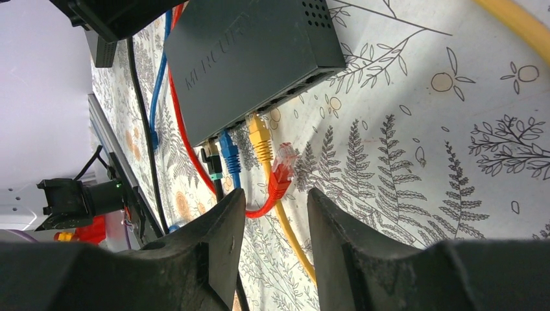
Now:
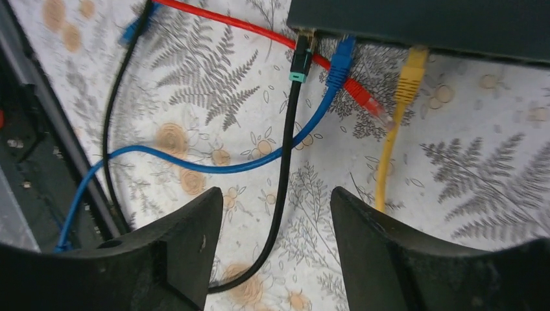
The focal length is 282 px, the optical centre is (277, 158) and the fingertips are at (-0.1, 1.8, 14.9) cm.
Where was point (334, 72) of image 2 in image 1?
[227, 162]
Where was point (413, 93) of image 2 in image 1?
[264, 152]
